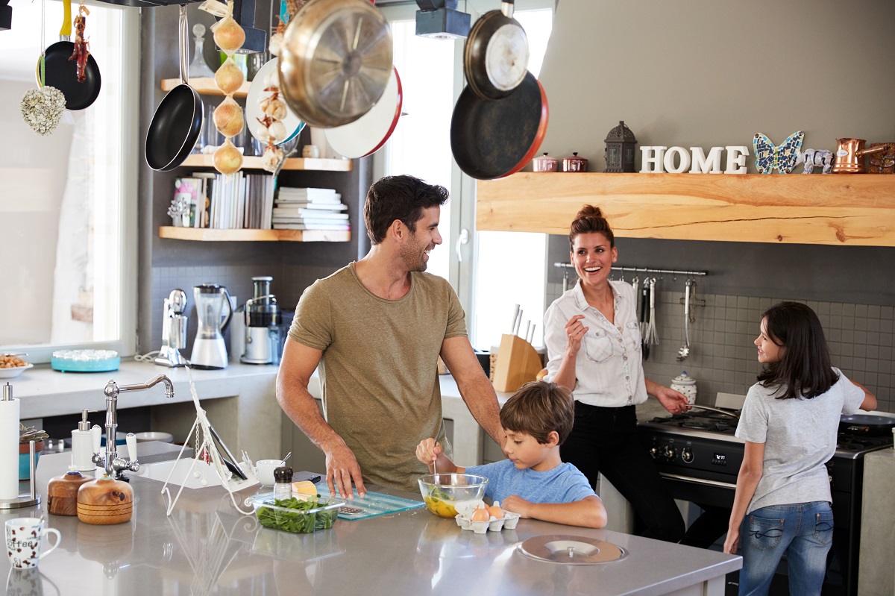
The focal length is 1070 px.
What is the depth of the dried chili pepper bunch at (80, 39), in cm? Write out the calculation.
Endpoints: (85, 6), (78, 81)
Real span ≈ 20.3 cm
Apparent span = √((85 - 78)² + (81 - 6)²) = 75 px
Depth = focal length · real span / apparent span = 1070 · 20.3 / 75 = 289.6 cm
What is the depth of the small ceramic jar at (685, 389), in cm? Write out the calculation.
Endpoints: (672, 380), (695, 401)
Real span ≈ 12.8 cm
Apparent span = √((695 - 672)² + (401 - 380)²) = 31 px
Depth = focal length · real span / apparent span = 1070 · 12.8 / 31 = 441.8 cm
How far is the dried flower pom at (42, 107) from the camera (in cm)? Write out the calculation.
Endpoints: (43, 85), (43, 135)
Real span ≈ 13.3 cm
Apparent span = 135 - 85 = 50 px
Depth = focal length · real span / apparent span = 1070 · 13.3 / 50 = 284.6 cm
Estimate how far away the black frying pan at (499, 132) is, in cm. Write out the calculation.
Endpoints: (526, 73), (525, 165)
Real span ≈ 19.2 cm
Apparent span = √((526 - 525)² + (165 - 73)²) = 92 px
Depth = focal length · real span / apparent span = 1070 · 19.2 / 92 = 223.3 cm
